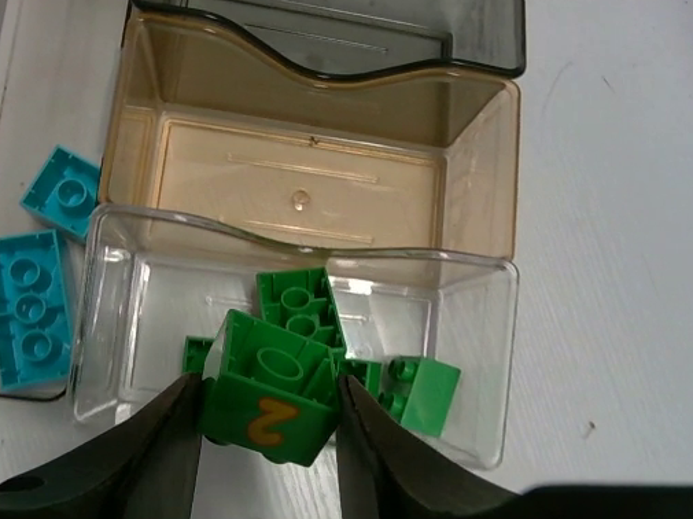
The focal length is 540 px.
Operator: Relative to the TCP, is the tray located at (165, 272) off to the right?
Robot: No.
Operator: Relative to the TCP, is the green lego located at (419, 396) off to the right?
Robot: Yes.
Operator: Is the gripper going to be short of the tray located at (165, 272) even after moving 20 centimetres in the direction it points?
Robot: No.
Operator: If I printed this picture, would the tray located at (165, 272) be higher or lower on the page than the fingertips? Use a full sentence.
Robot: The tray located at (165, 272) is higher in the picture.
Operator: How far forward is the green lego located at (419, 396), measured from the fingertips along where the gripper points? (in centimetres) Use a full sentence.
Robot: In the pointing direction, the distance still to close between the jaws and the green lego located at (419, 396) is 4.2 centimetres.
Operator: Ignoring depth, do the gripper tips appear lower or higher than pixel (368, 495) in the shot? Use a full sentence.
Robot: The gripper tips are higher in the shot.
